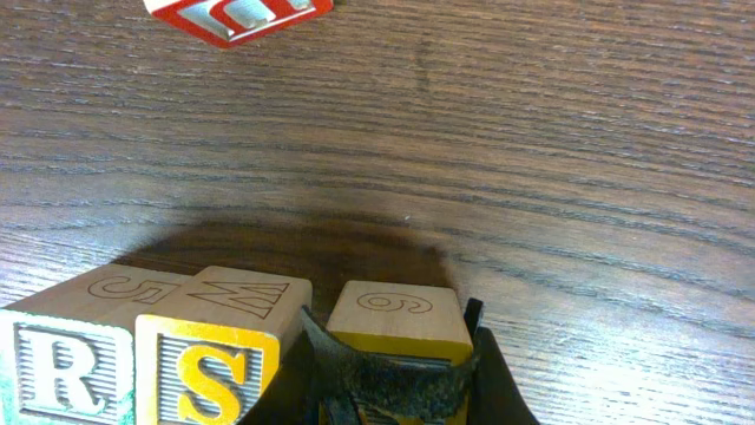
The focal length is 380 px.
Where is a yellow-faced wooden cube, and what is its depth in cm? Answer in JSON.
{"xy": [396, 320], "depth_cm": 8.3}
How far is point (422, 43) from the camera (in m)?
0.096
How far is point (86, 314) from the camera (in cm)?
8.2
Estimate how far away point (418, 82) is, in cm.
9.7
